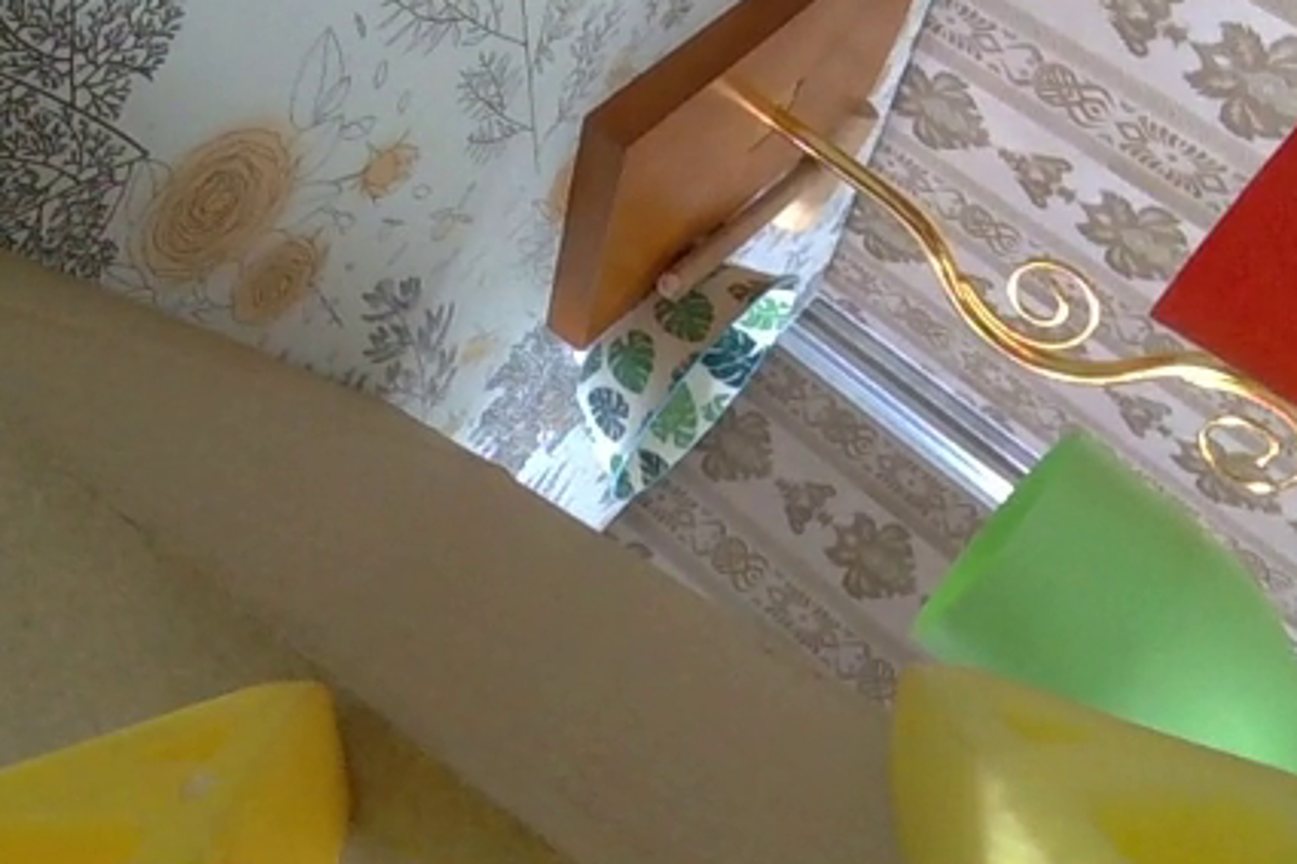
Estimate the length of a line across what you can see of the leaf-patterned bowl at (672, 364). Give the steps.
Physical size ≈ 9.5 cm
Edge pixels: (596, 442), (762, 276)
Apparent size = sqrt((762 - 596)^2 + (442 - 276)^2) = 235 px
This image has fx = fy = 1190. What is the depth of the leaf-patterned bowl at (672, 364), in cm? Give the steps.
Distance = focal length * physical size / apparent size = 1190 * 9.5 / 235 = 48.1 cm
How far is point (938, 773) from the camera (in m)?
0.083
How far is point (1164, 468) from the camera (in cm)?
79.2
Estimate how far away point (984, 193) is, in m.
0.731
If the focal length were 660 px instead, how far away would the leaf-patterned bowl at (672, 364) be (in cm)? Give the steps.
Distance = focal length * physical size / apparent size = 660 * 9.5 / 235 = 26.7 cm
